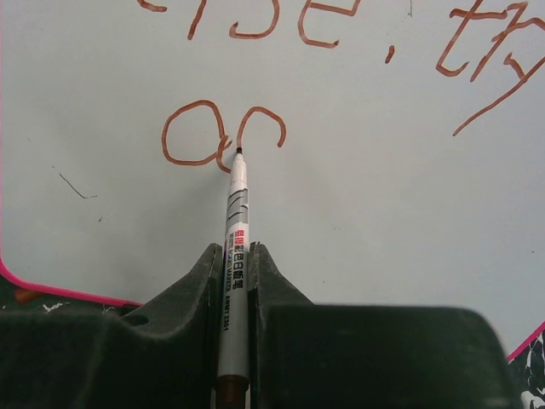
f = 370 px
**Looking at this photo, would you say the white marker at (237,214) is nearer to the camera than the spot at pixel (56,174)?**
Yes

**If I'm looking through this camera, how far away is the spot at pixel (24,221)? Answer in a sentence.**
The distance from the camera to the spot at pixel (24,221) comes out to 21.0 cm.

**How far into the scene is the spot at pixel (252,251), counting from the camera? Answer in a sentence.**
The camera is separated from the spot at pixel (252,251) by 13.3 cm.

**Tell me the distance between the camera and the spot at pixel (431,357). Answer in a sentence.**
The distance from the camera to the spot at pixel (431,357) comes out to 3.2 cm.

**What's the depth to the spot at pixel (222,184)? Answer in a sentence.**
The estimated depth of the spot at pixel (222,184) from the camera is 21.3 cm.

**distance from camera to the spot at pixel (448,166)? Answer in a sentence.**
The range from the camera to the spot at pixel (448,166) is 22.3 cm.

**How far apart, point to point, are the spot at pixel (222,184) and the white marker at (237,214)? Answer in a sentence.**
The vector from the spot at pixel (222,184) to the white marker at (237,214) has a length of 5.8 cm.

